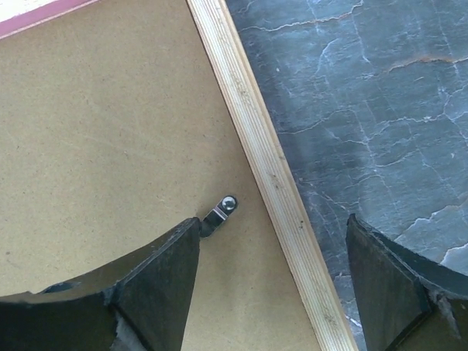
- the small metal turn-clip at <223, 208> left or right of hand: Left.
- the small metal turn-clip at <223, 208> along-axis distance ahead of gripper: 0.011 m.
